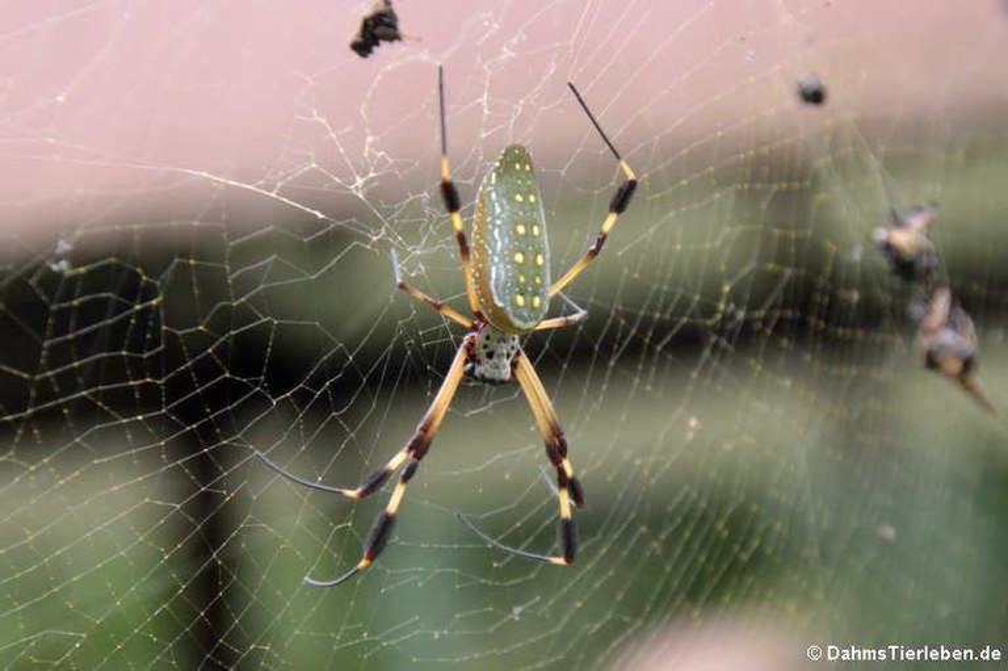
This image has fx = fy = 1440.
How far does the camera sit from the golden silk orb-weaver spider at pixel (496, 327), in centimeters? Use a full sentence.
The golden silk orb-weaver spider at pixel (496, 327) has a depth from the camera of 22.9 cm.

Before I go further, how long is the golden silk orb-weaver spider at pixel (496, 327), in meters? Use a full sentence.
The span of the golden silk orb-weaver spider at pixel (496, 327) along its longest direction is 0.081 m.

